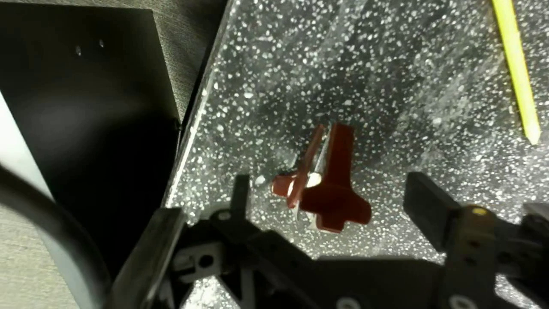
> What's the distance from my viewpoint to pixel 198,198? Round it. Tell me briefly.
19 centimeters from the camera.
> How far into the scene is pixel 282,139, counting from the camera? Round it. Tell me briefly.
Maybe 19 centimeters.
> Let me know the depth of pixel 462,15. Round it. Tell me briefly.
Its depth is about 19 centimeters.
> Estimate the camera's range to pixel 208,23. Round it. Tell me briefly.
93 centimeters from the camera.
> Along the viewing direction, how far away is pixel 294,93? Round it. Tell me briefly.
Close to 18 centimeters.
